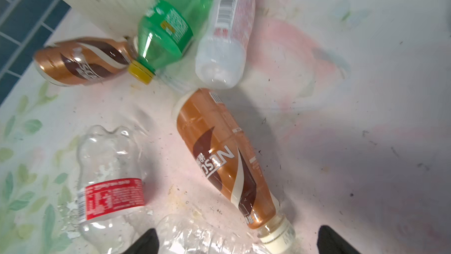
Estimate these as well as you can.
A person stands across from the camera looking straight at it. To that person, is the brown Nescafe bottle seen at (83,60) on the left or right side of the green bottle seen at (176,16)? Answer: right
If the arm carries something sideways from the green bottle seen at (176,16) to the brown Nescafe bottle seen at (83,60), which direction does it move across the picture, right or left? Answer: left
